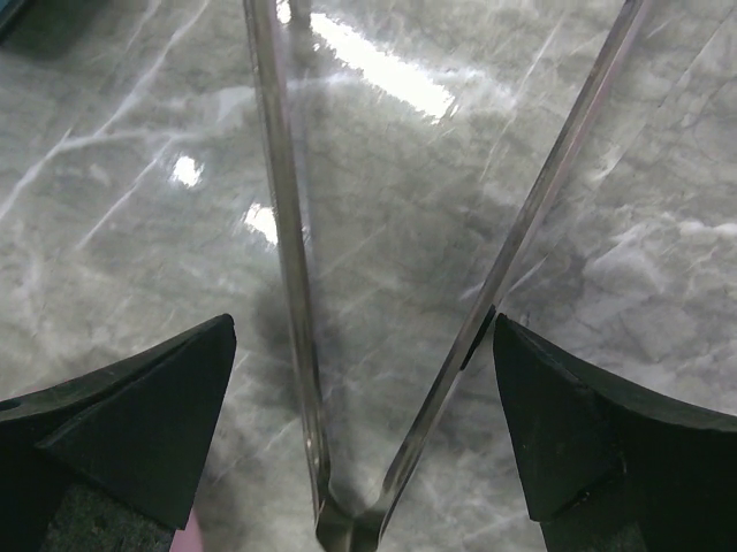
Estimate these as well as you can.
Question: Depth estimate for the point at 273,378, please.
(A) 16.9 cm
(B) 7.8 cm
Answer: (A)

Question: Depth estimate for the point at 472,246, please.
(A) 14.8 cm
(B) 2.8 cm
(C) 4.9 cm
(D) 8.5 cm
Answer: (A)

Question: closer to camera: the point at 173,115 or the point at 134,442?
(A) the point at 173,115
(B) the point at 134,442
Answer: (B)

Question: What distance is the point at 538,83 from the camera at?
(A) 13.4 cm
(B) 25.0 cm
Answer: (A)

